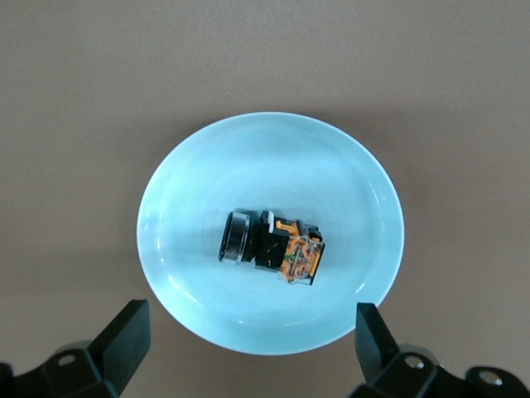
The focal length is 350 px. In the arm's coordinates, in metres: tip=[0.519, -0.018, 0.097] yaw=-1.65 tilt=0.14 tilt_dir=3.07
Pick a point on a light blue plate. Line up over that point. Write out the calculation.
Light blue plate: pixel (195, 199)
Where the gripper would land: (261, 245)
Offset right in the picture ≈ -0.047 m
Offset up in the picture ≈ 0.024 m
Picture right, in the arm's axes = (cos(yaw), sin(yaw)) = (cos(-1.65), sin(-1.65)) = (-0.079, -0.997)
Picture up, in the arm's axes = (-sin(yaw), cos(yaw)) = (0.997, -0.079)
Move = offset right · picture right + offset up · picture up = -0.047 · (-0.079, -0.997) + 0.024 · (0.997, -0.079) = (0.028, 0.045) m
New position = tip + move = (0.519, -0.018) + (0.028, 0.045) = (0.547, 0.027) m
Distance to move = √(0.028² + 0.045²) = 0.053 m
Already lined up (within 0.02 m)? 0.053 ≥ 0.02, so no
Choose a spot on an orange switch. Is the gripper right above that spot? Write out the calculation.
Orange switch: pixel (275, 247)
Where the gripper would land: (261, 245)
Offset right in the picture ≈ 0.009 m
Offset up in the picture ≈ -0.001 m
Picture right, in the arm's axes = (cos(yaw), sin(yaw)) = (cos(-1.65), sin(-1.65)) = (-0.079, -0.997)
Picture up, in the arm's axes = (-sin(yaw), cos(yaw)) = (0.997, -0.079)
Move = offset right · picture right + offset up · picture up = 0.009 · (-0.079, -0.997) + (-0.001) · (0.997, -0.079) = (-0.002, -0.009) m
New position = tip + move = (0.519, -0.018) + (-0.002, -0.009) = (0.517, -0.027) m
Distance to move = √((-0.002)² + (-0.009)²) = 0.009 m
Lined up (within 0.02 m)? 0.009 < 0.02, so yes
